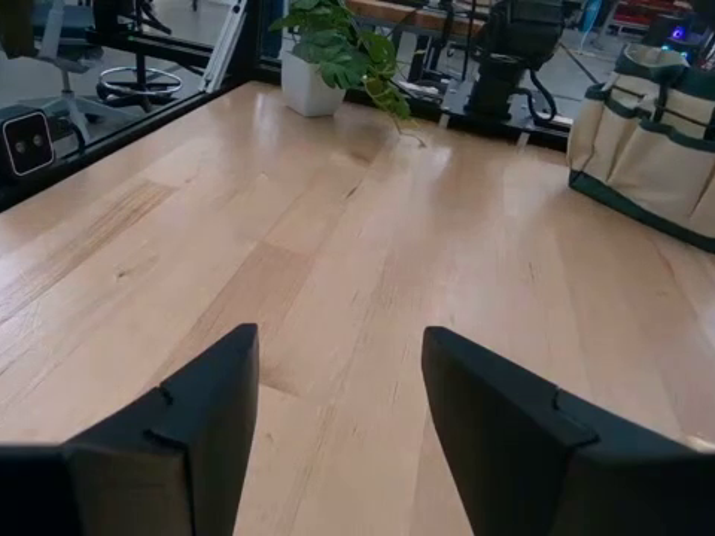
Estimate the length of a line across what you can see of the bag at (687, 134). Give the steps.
True size: about 14.1 cm
Edges: (653, 225), (711, 72)
Size in pixels = sqrt((711 - 653)^2 + (225 - 72)^2) = 164 px
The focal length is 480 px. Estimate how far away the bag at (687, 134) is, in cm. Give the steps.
Distance = focal length * true size / size in pixels = 480 * 14.1 / 164 = 41.3 cm
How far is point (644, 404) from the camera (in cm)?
27.7
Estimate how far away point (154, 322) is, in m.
0.28
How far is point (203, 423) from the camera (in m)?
0.07
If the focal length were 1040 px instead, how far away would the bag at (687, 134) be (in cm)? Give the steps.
Distance = focal length * true size / size in pixels = 1040 * 14.1 / 164 = 89.4 cm
